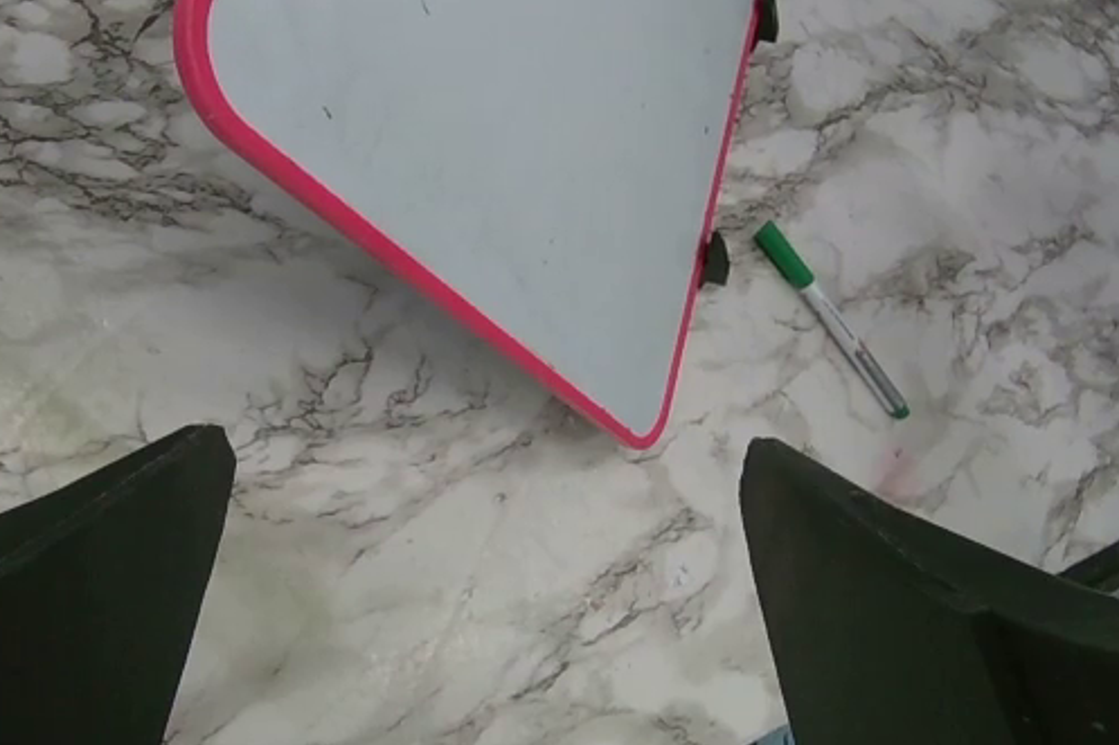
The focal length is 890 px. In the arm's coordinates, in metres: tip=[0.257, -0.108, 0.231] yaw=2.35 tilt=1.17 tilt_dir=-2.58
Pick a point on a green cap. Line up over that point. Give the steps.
Green cap: at (768, 237)
Where the gripper would land: (241, 517)
Offset right in the picture ≈ 0.264 m
Offset up in the picture ≈ 0.154 m
Picture right, in the arm's axes = (cos(yaw), sin(yaw)) = (cos(2.35), sin(2.35)) = (-0.703, 0.711)
Picture up, in the arm's axes = (-sin(yaw), cos(yaw)) = (-0.711, -0.703)
Move = offset right · picture right + offset up · picture up = 0.264 · (-0.703, 0.711) + 0.154 · (-0.711, -0.703) = (-0.295, 0.079) m
Goal = tip + move = (0.257, -0.108) + (-0.295, 0.079) = (-0.038, -0.029) m
Distance to move = √((-0.295)² + 0.079²) = 0.305 m
Lined up to begin with (within 0.02 m)? 0.305 ≥ 0.02, so no
